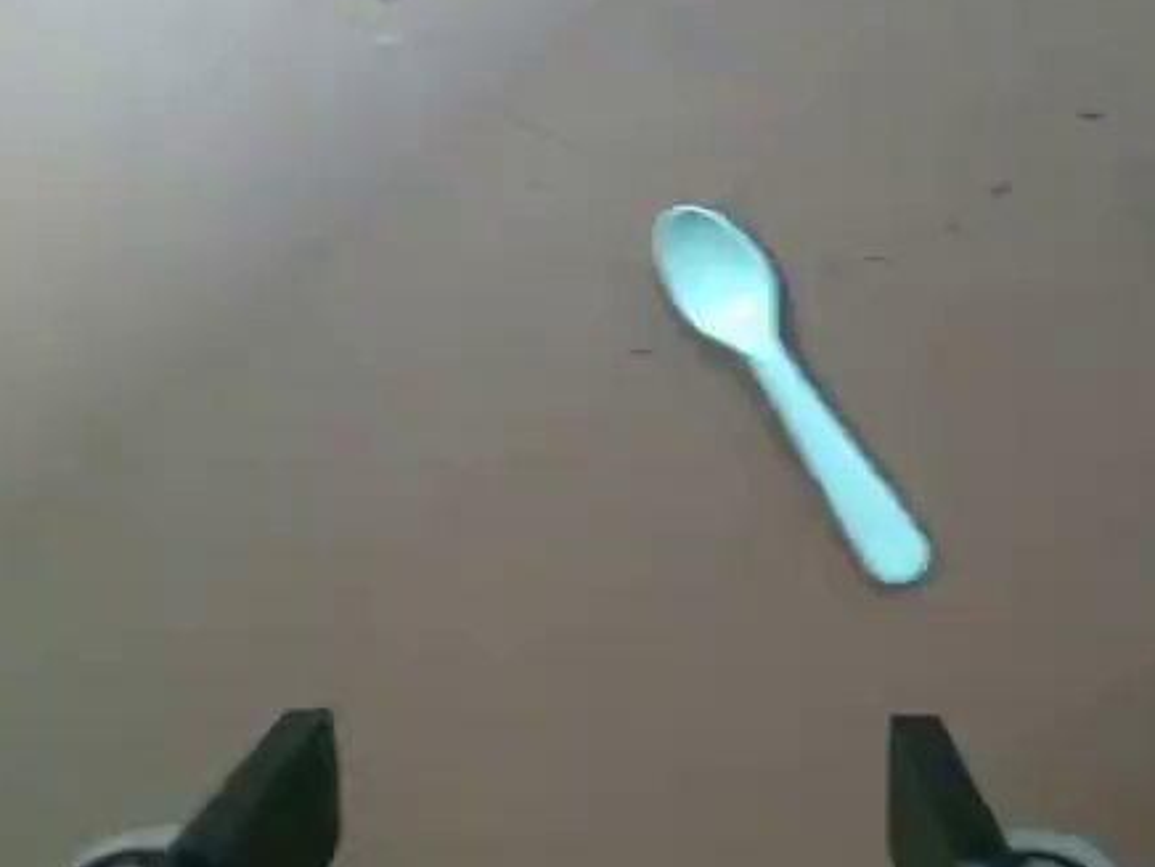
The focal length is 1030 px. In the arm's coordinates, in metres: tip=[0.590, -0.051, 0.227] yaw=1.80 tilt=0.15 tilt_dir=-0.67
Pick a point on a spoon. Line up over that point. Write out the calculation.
Spoon: at (782, 393)
Where the gripper would land: (725, 400)
Offset right in the picture ~ 0.021 m
Offset up in the picture ~ 0.004 m
Picture right, in the arm's axes = (cos(yaw), sin(yaw)) = (cos(1.80), sin(1.80)) = (-0.227, 0.974)
Picture up, in the arm's axes = (-sin(yaw), cos(yaw)) = (-0.974, -0.227)
Move = offset right * picture right + offset up * picture up = 0.021 * (-0.227, 0.974) + 0.004 * (-0.974, -0.227) = (-0.009, 0.020) m
Target = tip + move = (0.590, -0.051) + (-0.009, 0.020) = (0.581, -0.031) m
Distance to move = sqrt((-0.009)**2 + 0.020**2) = 0.022 m
Lined up before moving (within 0.02 m)? 0.022 >= 0.02, so no
